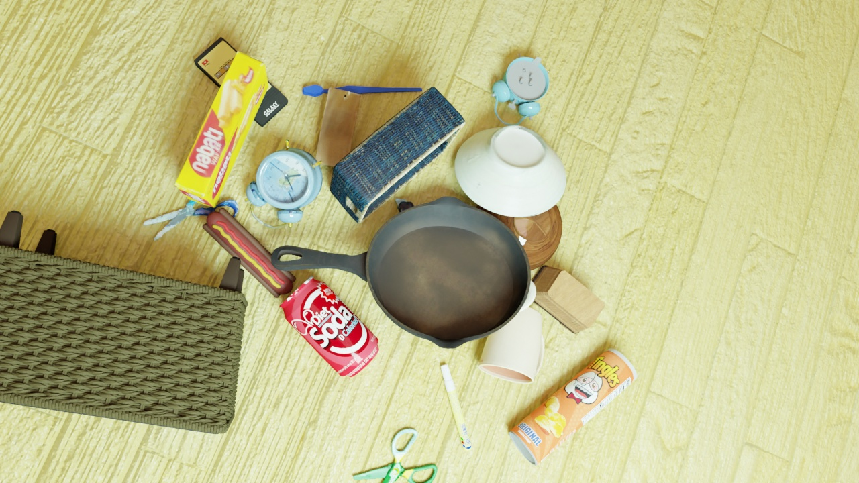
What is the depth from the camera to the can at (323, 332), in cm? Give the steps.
Edges: (295, 290), (366, 365)
Physical span parallel to the image plane ≈ 14.7 cm
Span in pixels = √((366 − 295)² + (365 − 290)²) = 103 px
Focal length ≈ 620 px
Depth = focal length × physical span / span in pixels = 620 × 14.7 / 103 = 88.5 cm
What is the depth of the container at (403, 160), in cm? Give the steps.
Edges: (338, 202), (452, 105)
Physical span parallel to the image plane ≈ 21.3 cm
Span in pixels = √((452 − 338)² + (202 − 105)²) = 150 px
Depth = focal length × physical span / span in pixels = 620 × 21.3 / 150 = 88.0 cm
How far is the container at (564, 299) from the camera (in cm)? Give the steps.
Edges: (535, 275), (594, 321)
Physical span parallel to the image plane ≈ 11.8 cm
Span in pixels = √((594 − 535)² + (321 − 275)²) = 75 px
Depth = focal length × physical span / span in pixels = 620 × 11.8 / 75 = 97.5 cm
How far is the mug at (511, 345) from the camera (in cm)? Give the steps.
Edges: (528, 307), (528, 383)
Physical span parallel to the image plane ≈ 11.5 cm
Span in pixels = 383 − 307 = 76 px
Depth = focal length × physical span / span in pixels = 620 × 11.5 / 76 = 93.8 cm
